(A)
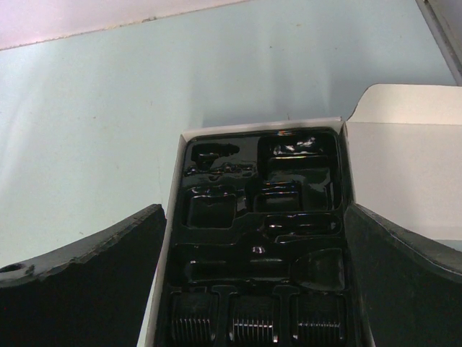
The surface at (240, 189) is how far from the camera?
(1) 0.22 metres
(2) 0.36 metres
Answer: (2)
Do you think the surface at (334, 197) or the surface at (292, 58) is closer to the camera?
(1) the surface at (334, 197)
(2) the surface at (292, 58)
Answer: (1)
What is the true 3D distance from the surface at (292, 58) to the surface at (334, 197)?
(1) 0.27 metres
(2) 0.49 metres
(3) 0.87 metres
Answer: (1)
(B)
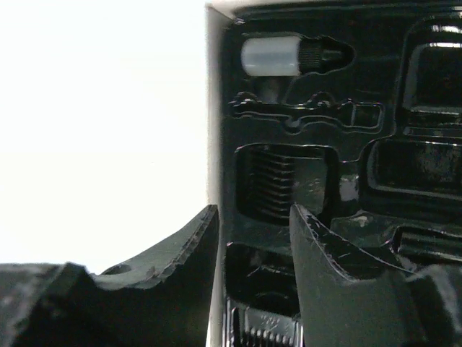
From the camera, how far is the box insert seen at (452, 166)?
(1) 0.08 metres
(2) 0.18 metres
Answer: (2)
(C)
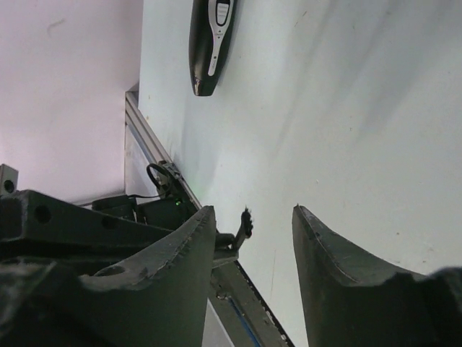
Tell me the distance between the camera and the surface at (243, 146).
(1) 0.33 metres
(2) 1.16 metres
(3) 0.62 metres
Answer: (1)
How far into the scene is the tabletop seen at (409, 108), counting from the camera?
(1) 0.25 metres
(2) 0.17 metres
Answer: (2)
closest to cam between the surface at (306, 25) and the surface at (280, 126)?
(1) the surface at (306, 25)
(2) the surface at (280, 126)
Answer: (1)
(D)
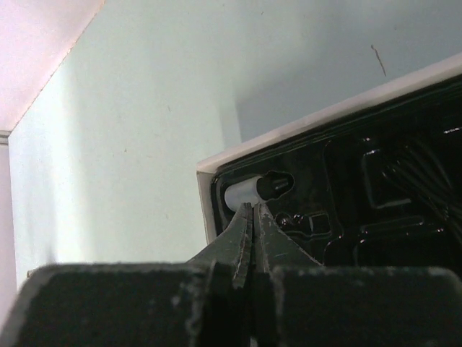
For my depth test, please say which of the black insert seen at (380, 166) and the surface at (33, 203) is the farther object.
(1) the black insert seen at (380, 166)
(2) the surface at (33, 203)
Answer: (2)
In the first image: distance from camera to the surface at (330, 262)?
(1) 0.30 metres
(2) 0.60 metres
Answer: (1)
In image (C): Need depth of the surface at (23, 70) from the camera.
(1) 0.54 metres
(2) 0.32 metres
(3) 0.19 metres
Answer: (1)
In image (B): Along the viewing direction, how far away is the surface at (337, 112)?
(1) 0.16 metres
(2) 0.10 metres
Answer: (1)
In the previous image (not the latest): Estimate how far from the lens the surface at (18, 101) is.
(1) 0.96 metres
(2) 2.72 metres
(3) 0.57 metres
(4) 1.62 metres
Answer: (3)
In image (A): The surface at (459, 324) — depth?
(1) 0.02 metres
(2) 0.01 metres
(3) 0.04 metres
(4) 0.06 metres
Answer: (4)
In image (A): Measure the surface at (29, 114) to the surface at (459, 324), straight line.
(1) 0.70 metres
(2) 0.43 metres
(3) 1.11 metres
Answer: (1)
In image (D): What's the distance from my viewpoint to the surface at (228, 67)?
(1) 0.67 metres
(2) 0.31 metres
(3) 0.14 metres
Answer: (2)
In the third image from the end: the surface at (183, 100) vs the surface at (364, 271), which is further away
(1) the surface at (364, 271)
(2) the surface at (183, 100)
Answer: (2)
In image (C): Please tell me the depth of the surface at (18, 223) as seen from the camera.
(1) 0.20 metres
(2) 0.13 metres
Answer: (2)
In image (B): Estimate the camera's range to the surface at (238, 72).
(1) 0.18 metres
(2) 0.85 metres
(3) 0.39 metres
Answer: (1)
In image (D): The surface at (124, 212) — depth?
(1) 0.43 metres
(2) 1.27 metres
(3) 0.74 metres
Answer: (1)
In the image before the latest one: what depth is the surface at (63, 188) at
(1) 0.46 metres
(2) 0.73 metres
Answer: (2)
